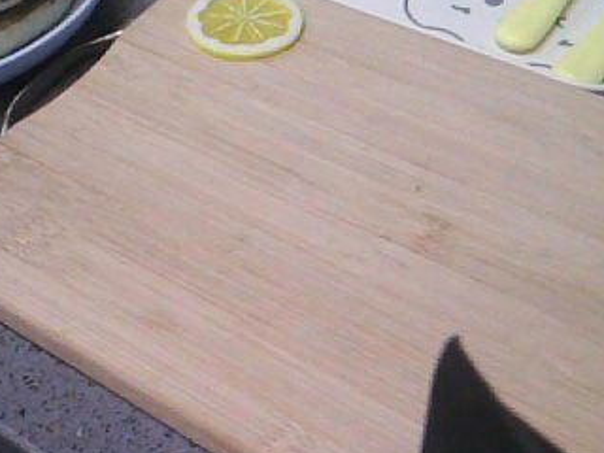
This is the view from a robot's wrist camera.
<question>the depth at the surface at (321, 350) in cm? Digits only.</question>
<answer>34.2</answer>
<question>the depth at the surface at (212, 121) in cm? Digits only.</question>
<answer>41.7</answer>
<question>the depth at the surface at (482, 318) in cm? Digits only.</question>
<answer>35.6</answer>
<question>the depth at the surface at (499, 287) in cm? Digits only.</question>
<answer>36.6</answer>
